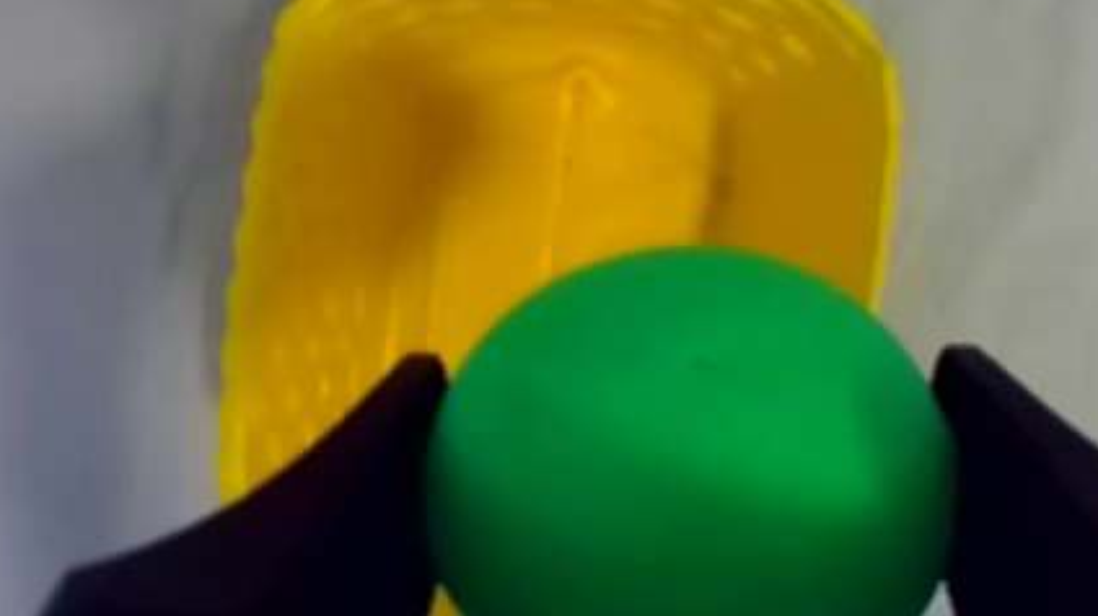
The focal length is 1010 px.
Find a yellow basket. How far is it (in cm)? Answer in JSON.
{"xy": [576, 86], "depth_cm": 38.4}
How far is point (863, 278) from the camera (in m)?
0.299
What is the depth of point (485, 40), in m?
0.370
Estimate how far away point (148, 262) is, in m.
0.371
